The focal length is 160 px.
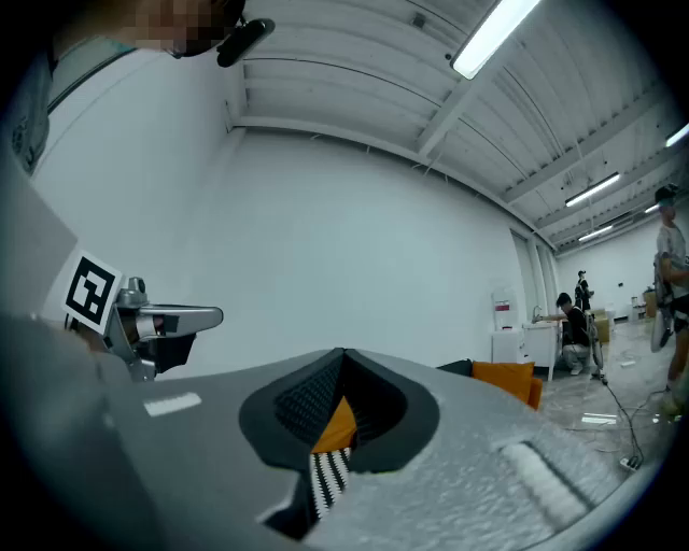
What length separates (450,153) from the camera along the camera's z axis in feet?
4.79

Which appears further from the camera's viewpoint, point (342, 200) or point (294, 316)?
point (342, 200)

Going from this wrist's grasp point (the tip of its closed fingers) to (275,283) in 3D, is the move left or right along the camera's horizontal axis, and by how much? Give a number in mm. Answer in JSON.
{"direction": "left", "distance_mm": 431}

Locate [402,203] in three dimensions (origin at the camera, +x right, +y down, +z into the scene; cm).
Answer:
(52.5, -63.9, 139.7)

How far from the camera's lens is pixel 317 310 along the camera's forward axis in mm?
989

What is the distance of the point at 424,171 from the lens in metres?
1.64

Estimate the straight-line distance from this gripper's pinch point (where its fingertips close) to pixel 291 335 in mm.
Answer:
925

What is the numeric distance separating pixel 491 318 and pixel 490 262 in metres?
0.67

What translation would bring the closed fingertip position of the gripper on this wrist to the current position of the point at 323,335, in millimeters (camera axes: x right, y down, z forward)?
(-127, 330, 852)

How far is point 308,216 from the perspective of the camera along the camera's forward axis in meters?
1.14

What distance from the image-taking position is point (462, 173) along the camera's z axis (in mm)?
1550

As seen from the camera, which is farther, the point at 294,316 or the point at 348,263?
the point at 348,263

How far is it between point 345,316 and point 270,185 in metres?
1.14

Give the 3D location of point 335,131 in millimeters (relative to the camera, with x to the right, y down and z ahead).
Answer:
(-92, -1310, 1231)

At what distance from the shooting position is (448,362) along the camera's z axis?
1.11 meters

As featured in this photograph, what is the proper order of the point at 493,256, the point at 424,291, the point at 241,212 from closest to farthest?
the point at 241,212 → the point at 424,291 → the point at 493,256

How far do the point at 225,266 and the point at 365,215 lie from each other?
1079mm

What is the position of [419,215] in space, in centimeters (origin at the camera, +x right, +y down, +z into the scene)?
(69.7, -54.0, 141.2)

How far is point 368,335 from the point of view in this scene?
102.2 cm

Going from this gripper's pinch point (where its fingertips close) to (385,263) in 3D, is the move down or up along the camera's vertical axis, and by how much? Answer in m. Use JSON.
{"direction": "up", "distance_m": 0.127}

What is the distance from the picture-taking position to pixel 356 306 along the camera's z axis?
1.05 m

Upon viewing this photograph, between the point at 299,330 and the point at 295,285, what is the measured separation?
0.28 metres

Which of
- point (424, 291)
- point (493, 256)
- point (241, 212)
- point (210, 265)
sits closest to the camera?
point (210, 265)

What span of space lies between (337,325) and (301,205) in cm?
89.9

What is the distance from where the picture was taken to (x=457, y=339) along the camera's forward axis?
118.5 centimetres

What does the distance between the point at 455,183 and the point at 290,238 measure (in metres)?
2.22

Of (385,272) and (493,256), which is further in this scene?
(493,256)
